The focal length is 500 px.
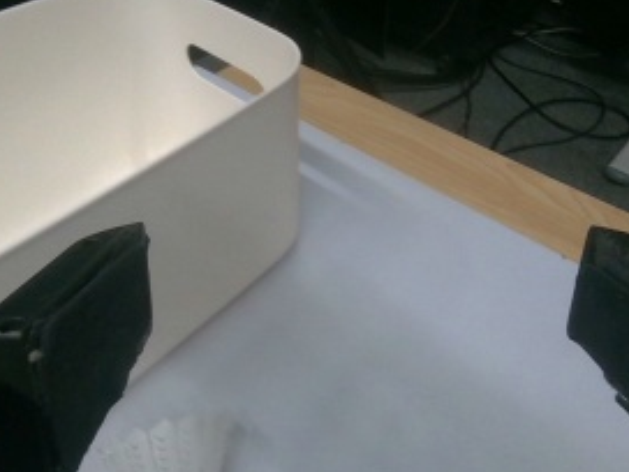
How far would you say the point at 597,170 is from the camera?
1.350 m

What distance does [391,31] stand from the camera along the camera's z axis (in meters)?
1.551

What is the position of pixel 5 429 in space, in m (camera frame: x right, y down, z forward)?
(-0.038, 0.024, 0.062)

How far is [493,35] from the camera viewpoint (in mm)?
1658

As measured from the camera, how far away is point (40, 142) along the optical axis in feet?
1.161

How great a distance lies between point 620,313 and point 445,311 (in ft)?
0.841

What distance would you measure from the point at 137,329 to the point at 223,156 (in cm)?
16.2

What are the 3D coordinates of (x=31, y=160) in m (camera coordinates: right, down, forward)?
(-0.203, -0.054, 0.355)

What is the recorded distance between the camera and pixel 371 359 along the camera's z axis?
30.9 cm

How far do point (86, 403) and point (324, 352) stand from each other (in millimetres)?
249

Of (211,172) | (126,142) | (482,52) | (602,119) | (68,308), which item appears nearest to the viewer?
(68,308)

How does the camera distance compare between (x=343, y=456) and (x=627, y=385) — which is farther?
(x=343, y=456)

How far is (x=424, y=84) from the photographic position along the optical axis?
1.608 metres

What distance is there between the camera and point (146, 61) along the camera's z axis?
36.7 cm

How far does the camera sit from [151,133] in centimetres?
40.5

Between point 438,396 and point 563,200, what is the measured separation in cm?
22.5

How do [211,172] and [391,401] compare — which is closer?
[211,172]

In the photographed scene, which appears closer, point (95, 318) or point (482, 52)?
point (95, 318)

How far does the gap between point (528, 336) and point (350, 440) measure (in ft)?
0.429

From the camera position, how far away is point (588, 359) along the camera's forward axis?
0.307m

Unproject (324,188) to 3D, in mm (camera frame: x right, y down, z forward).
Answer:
(8, -38, 406)

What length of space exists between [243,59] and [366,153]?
0.617ft

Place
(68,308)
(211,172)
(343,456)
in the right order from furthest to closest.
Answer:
(343,456) > (211,172) > (68,308)
